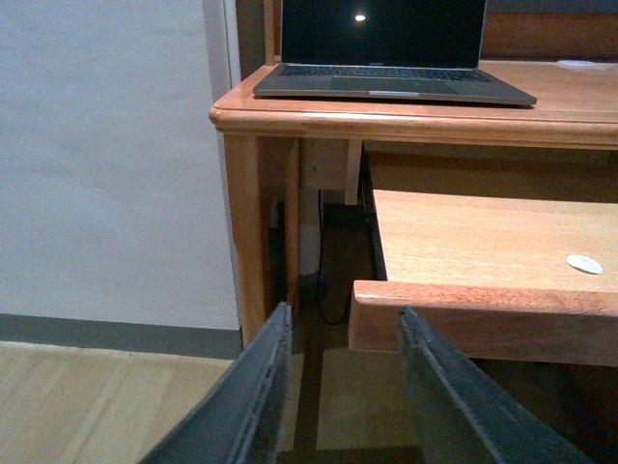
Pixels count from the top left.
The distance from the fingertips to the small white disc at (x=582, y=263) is 286 millimetres.
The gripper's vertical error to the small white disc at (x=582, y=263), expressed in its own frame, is 98 millimetres down.
